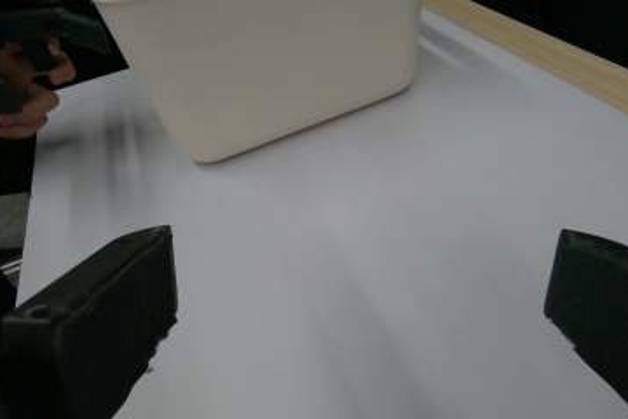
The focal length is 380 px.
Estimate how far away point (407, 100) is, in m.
0.37
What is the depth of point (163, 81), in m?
0.28
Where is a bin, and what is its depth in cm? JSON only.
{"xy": [276, 60], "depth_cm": 29.7}
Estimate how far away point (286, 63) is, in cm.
30.3
